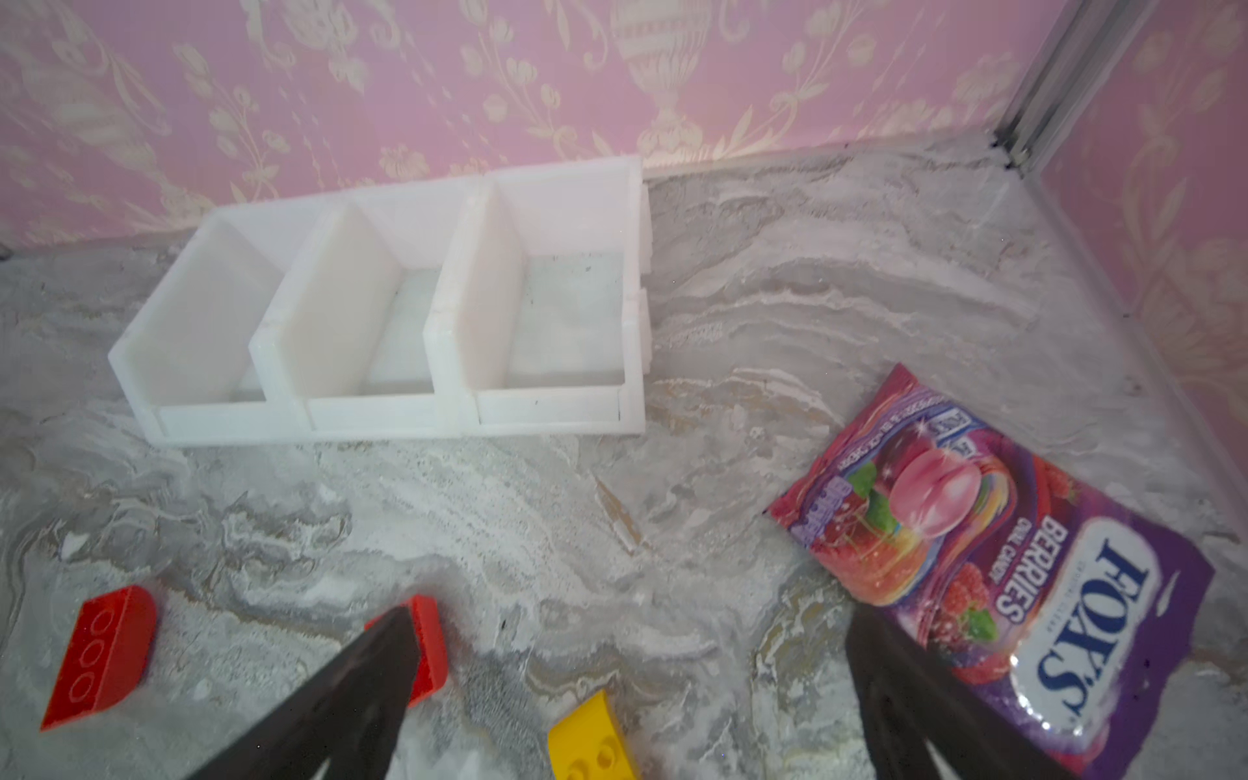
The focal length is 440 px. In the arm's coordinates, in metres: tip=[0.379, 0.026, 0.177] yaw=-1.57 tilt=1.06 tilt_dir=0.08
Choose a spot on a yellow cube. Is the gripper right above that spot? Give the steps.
Yellow cube: pixel (587, 740)
Going straight down, the gripper lands at: (670, 666)
Offset right in the image ≈ -0.040 m
Offset up in the image ≈ -0.028 m
Image right, in the arm's axes = (cos(yaw), sin(yaw)) = (cos(-1.57), sin(-1.57)) = (0.001, -1.000)
Image up, in the arm's axes = (-sin(yaw), cos(yaw)) = (1.000, 0.001)
Move = offset right × image right + offset up × image up = -0.040 × (0.001, -1.000) + (-0.028) × (1.000, 0.001) = (-0.028, 0.040) m
New position = tip + move = (0.379, 0.026) + (-0.028, 0.040) = (0.351, 0.066) m
Distance to move = √((-0.028)² + 0.040²) = 0.049 m
Lined up (within 0.02 m)? 0.049 ≥ 0.02, so no
